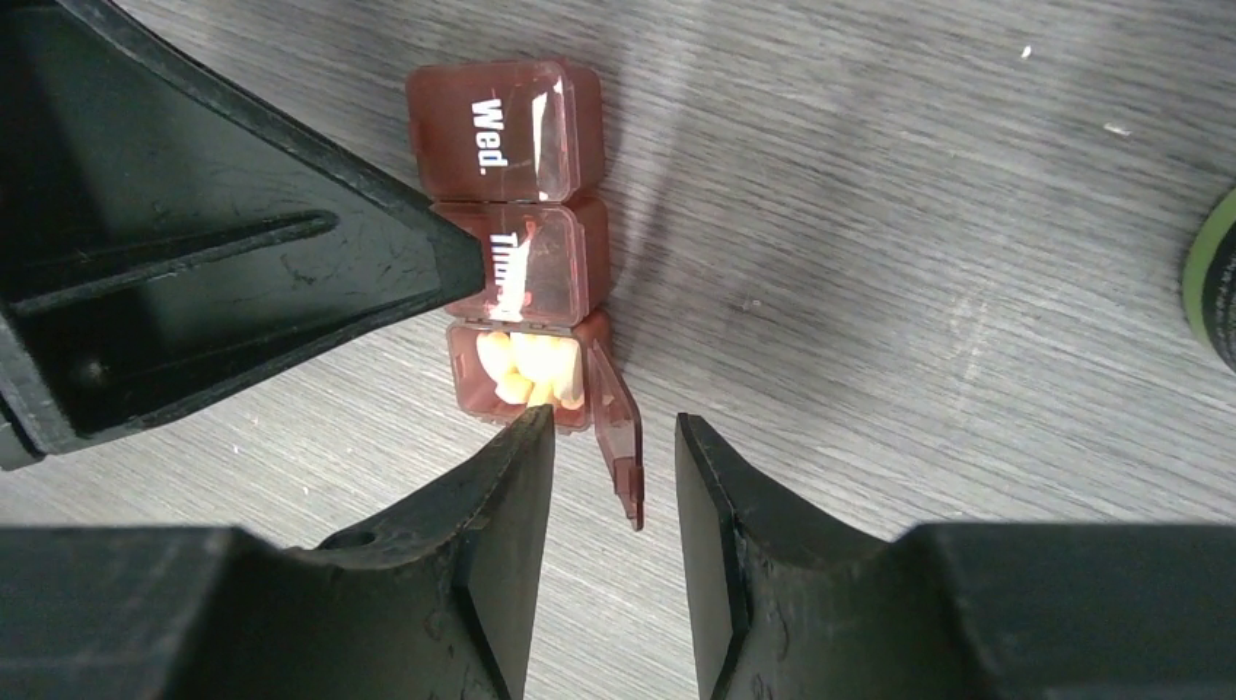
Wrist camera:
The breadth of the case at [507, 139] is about 1 inch.
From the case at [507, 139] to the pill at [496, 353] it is 2 inches.
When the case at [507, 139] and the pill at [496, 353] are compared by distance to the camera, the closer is the case.
